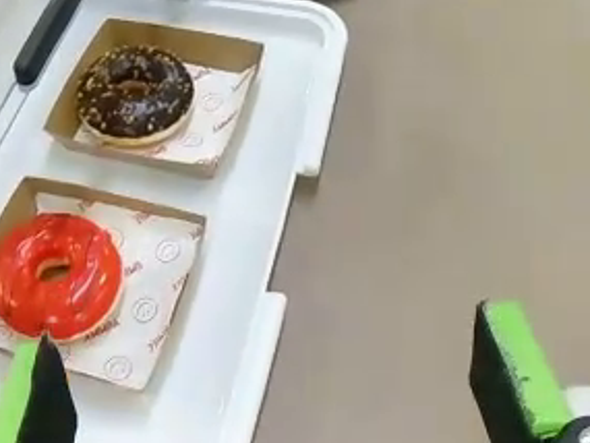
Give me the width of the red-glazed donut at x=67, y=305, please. It measures about 4 in.
